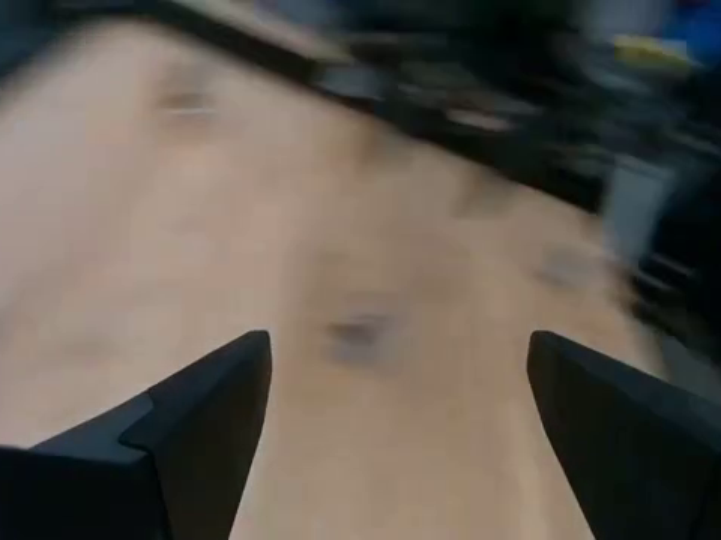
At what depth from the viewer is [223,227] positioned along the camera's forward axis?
0.433 metres

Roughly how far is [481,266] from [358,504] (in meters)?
0.315

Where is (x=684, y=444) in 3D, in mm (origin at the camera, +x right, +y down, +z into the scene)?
(42, 23, 63)

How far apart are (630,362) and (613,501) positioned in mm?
536

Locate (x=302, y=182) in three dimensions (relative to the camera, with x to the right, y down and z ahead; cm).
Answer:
(-6.2, -9.4, 52.2)

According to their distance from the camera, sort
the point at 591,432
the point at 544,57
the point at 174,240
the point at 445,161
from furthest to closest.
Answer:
the point at 445,161 > the point at 174,240 > the point at 544,57 > the point at 591,432

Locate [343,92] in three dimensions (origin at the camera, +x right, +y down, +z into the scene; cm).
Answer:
(-2.4, -24.2, 66.4)

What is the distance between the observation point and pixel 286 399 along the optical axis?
1.134 ft

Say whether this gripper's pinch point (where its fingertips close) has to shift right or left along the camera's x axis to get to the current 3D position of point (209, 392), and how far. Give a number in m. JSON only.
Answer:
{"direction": "left", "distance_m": 0.032}

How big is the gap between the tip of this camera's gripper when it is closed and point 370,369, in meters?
0.290

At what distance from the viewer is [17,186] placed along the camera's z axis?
373mm

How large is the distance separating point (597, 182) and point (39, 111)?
0.757m

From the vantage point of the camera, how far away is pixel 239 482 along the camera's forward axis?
3.41 inches

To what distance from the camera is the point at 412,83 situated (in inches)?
12.10

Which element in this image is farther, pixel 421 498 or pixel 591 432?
pixel 421 498

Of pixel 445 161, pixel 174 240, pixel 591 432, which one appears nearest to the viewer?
pixel 591 432

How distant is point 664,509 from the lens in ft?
0.220

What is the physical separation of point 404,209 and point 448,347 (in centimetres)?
18.7

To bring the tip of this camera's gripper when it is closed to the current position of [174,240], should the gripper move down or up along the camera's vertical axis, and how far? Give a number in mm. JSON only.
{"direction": "up", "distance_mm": 44}

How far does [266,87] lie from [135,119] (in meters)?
0.192

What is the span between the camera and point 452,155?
0.702 meters

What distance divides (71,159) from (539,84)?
37.8 cm

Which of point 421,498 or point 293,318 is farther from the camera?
point 293,318

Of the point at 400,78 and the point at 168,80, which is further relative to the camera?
the point at 168,80

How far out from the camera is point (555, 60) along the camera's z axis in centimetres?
31.1

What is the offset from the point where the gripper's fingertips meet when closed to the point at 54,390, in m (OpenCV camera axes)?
(-0.193, 0.053, 0.178)

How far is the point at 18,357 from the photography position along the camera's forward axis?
0.292 meters
